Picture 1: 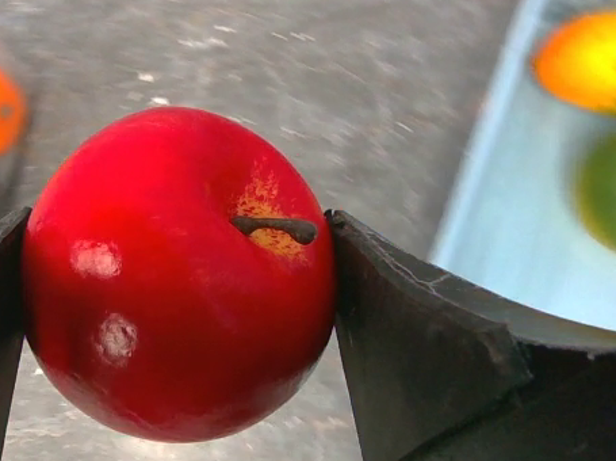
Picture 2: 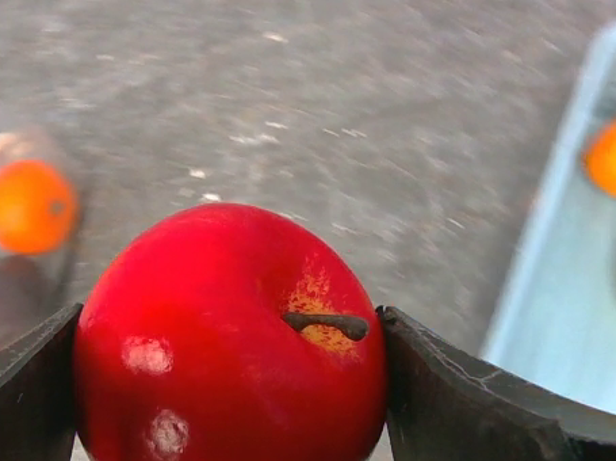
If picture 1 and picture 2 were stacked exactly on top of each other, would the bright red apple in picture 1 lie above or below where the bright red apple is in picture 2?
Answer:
Above.
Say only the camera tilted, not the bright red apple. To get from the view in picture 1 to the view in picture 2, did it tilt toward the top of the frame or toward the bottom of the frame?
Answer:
Toward the top of the frame.
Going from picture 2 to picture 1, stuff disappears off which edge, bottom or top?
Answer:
Top.
